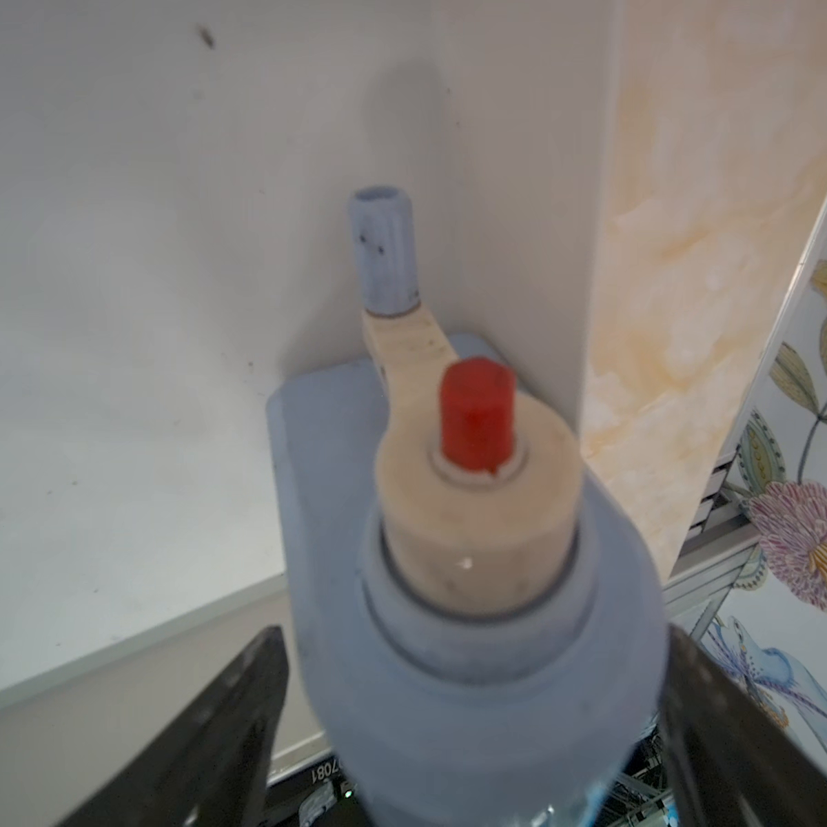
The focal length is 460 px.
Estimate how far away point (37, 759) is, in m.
0.13
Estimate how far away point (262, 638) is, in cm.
8.9
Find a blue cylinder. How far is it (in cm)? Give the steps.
Pixel: (377, 205)
Opposite edges: (354, 254), (414, 247)
Span in pixels = √((414 - 354)² + (254 - 247)²) = 60 px
Actual span ≈ 1.1 cm
Distance = focal length × actual span / span in pixels = 460 × 1.1 / 60 = 8.4 cm
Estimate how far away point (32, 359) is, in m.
0.09
